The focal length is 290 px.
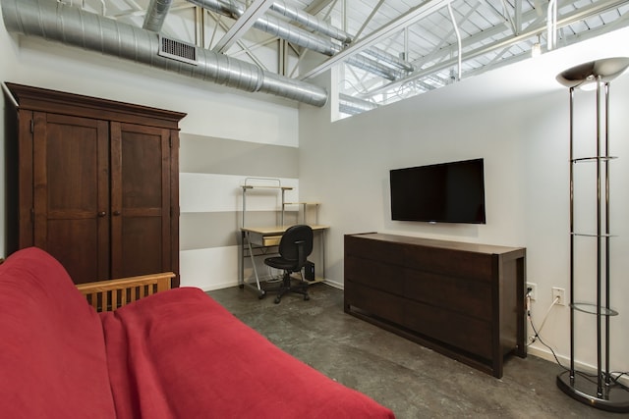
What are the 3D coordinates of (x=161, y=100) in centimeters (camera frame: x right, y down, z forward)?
(-194, -139, 375)

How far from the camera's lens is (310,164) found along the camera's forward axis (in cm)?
480

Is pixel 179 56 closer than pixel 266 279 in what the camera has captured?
Yes

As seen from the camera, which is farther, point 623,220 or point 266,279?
point 266,279

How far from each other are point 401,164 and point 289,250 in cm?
168

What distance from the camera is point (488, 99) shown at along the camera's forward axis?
2.60 metres

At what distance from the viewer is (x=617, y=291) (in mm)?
2004

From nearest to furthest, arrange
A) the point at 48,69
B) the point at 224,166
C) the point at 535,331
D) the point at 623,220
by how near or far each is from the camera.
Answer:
the point at 623,220 < the point at 535,331 < the point at 48,69 < the point at 224,166

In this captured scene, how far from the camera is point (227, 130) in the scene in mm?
4297

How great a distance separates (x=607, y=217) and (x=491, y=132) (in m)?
1.13

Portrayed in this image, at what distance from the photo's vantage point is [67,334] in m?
1.15

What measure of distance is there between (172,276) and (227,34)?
102 inches

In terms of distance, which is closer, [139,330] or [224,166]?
[139,330]

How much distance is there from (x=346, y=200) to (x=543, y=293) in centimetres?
240

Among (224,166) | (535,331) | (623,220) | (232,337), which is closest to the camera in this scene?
(232,337)

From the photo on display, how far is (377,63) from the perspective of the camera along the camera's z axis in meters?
4.23

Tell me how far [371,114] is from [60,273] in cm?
340

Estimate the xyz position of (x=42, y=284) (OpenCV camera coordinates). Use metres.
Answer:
(-1.14, 0.31, 1.24)

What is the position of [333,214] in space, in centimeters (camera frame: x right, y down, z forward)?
(28, 7, 436)

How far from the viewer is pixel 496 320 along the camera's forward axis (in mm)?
2105

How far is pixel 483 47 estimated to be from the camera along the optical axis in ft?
11.9

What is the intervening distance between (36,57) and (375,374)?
440 centimetres

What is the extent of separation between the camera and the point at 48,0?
262 cm
